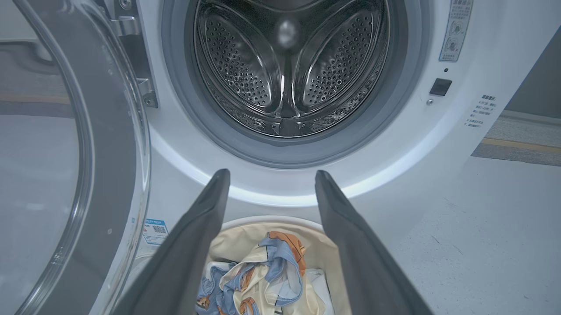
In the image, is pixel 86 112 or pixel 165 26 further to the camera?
pixel 165 26

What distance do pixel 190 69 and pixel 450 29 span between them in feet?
1.03

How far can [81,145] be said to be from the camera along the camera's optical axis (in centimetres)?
18.8

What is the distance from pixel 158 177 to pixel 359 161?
34.4 centimetres

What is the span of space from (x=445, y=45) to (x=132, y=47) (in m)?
0.36

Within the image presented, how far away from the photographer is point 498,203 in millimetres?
777

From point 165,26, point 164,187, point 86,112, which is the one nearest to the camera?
point 86,112

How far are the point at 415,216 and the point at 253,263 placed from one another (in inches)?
12.60

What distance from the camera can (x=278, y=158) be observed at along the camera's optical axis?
14.13 inches

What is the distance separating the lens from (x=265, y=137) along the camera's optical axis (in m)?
0.36

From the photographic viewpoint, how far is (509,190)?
836 millimetres

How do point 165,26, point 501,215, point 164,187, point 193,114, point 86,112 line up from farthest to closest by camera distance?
point 501,215 → point 164,187 → point 193,114 → point 165,26 → point 86,112

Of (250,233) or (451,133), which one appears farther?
(250,233)

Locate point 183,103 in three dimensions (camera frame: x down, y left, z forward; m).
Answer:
(-0.070, 0.132, 0.300)

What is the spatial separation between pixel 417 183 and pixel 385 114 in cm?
14.8

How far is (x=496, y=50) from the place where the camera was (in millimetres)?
227

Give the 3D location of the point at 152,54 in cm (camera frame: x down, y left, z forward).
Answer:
(-12.2, 15.4, 26.0)

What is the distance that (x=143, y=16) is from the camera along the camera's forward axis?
0.763 ft

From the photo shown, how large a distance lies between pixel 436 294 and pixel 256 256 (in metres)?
0.49

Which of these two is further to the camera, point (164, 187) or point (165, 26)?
point (164, 187)

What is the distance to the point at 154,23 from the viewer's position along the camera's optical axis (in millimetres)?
239

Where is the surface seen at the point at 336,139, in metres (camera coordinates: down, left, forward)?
(-0.021, -0.095, 0.346)

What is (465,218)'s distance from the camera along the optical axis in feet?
2.33
